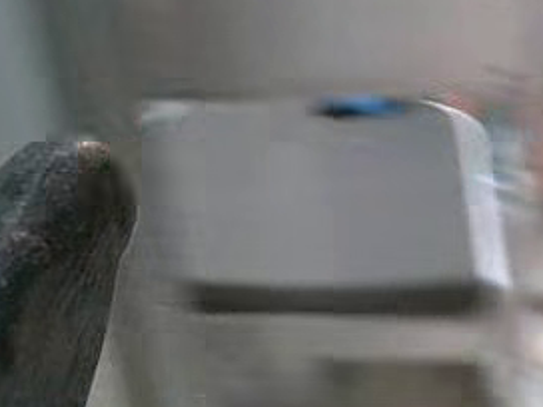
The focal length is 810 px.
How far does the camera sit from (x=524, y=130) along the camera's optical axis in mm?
615

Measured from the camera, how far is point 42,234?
0.08 meters

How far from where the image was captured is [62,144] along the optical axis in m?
0.10

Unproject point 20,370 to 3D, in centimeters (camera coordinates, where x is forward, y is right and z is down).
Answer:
(7.1, -2.1, 1.4)

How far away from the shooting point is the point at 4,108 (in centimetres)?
30.5

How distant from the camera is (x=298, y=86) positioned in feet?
1.90

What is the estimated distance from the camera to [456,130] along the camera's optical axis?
33.26 inches

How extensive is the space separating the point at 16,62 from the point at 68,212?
0.746ft

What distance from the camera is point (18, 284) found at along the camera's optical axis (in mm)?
72

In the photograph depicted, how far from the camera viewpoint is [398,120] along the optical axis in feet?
2.86

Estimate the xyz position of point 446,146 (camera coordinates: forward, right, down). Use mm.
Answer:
(824, 183, -60)

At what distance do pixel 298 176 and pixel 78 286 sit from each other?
2.382 ft

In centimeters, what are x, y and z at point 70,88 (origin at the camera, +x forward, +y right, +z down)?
(30.3, -7.5, -4.3)

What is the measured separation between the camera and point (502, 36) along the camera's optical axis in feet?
1.72
